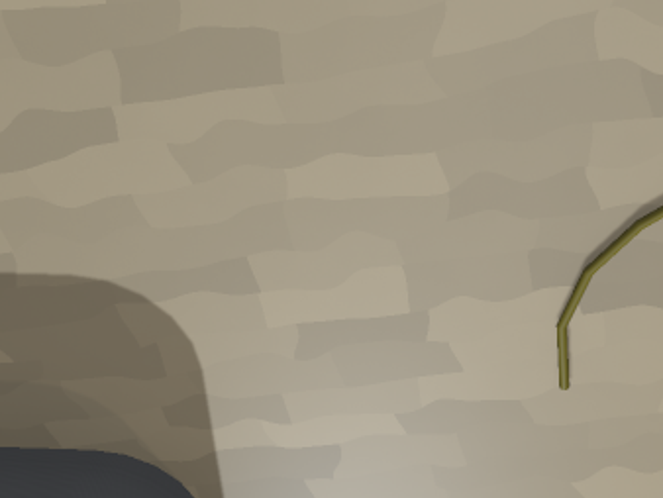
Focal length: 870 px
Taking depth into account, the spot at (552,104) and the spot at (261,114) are 7 centimeters apart.
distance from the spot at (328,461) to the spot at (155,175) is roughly 11 centimeters
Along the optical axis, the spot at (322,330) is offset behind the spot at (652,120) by 5 centimeters.
